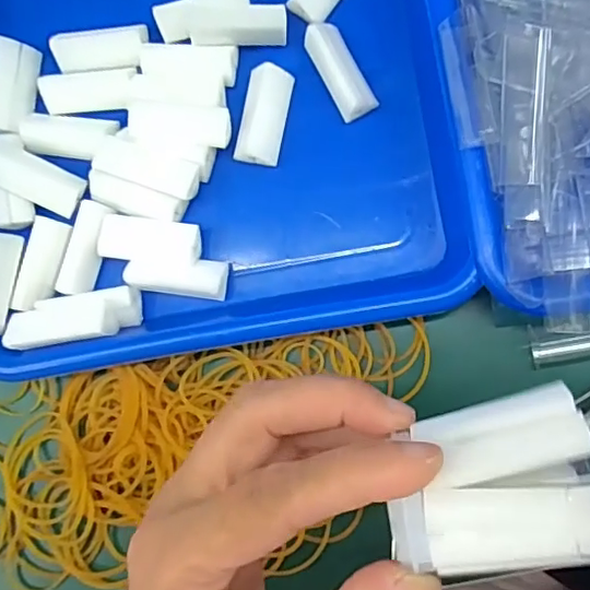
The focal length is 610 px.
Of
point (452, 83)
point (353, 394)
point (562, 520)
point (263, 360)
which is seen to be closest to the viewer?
point (562, 520)

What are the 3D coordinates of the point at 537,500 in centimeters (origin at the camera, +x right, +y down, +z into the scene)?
(6.1, 5.2, 15.1)

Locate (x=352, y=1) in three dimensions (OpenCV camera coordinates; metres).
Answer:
(0.029, -0.147, 0.304)

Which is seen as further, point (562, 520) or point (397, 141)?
point (397, 141)

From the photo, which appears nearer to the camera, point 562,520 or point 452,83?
point 562,520

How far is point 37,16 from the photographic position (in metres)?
0.346

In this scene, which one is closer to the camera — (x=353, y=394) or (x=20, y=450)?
(x=353, y=394)

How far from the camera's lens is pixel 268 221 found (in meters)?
0.296

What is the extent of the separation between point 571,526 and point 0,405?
0.893 feet

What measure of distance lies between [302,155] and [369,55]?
61mm

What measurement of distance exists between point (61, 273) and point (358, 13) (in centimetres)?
19.3

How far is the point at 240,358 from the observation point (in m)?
0.287

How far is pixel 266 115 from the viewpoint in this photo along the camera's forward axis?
29.1 centimetres

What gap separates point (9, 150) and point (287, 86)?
13.7 cm

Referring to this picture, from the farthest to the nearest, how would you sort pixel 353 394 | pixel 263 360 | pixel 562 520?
pixel 263 360, pixel 353 394, pixel 562 520

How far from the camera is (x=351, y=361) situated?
28.1 centimetres

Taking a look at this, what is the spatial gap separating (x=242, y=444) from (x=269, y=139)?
164 mm

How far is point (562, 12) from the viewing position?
0.748 ft

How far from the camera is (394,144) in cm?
29.2

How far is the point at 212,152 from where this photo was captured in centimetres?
29.6

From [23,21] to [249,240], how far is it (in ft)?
0.587

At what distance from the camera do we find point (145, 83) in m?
0.300

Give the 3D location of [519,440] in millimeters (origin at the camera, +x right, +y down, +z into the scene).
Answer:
(60, 39, 158)
